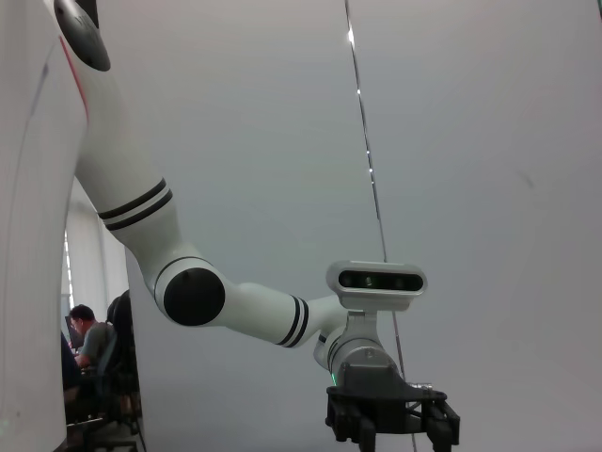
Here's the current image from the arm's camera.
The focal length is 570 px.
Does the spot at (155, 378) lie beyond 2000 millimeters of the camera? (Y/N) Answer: N
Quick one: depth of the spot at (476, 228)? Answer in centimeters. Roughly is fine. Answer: about 91 centimeters
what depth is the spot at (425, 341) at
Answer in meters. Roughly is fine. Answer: about 0.90 meters
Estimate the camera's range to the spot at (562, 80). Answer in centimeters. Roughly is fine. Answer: about 92 centimeters
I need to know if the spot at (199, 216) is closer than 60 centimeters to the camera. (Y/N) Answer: N
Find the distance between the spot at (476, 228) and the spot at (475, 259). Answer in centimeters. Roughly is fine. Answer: about 5 centimeters
